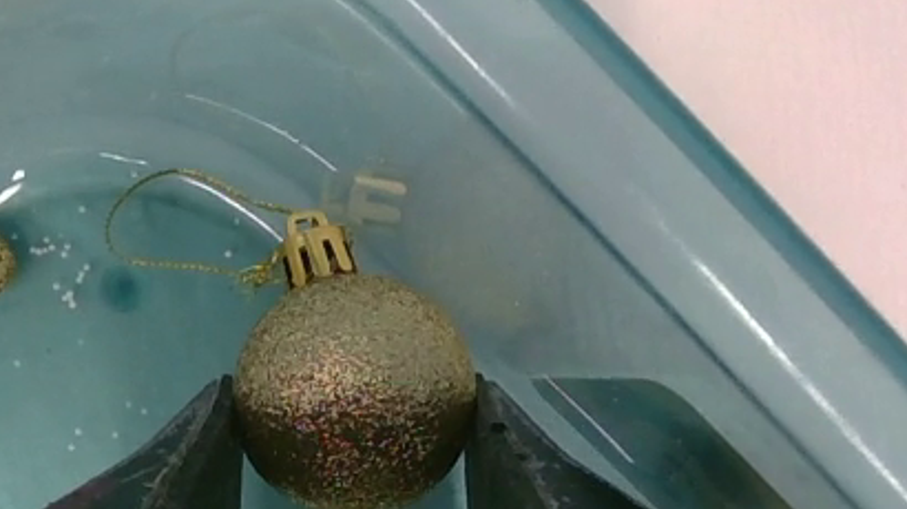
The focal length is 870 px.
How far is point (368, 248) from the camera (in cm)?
15.3
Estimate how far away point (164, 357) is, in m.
0.15
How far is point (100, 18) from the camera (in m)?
0.14
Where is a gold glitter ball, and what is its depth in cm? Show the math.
Location: (359, 386)
Edge pixels: (301, 502), (408, 288)
Size in the image = √((408 − 301)² + (502 − 288)²) = 239 px
True size ≈ 3.5 cm
Distance = focal length × true size / size in the image = 870 × 3.5 / 239 = 12.7 cm
